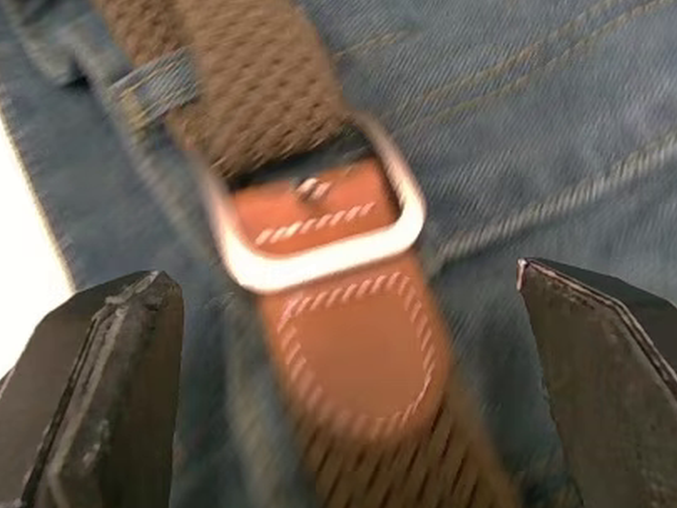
(1) From the viewpoint of this shot, is the surface at (512, 246) under 0.076 m away?
Solution: no
(2) How far does the surface at (467, 288) lie from the point of view of this shot?
Solution: Approximately 0.130 m.
(3) what is distance of the surface at (604, 119) to the camera
Solution: 0.149 m or so.
(4) The surface at (4, 411) closer than the surface at (438, 119)?
Solution: yes
(5) Identify whichever of the surface at (266, 182) and the surface at (176, 304) lies farther from the camera.
Solution: The surface at (266, 182) lies farther out.
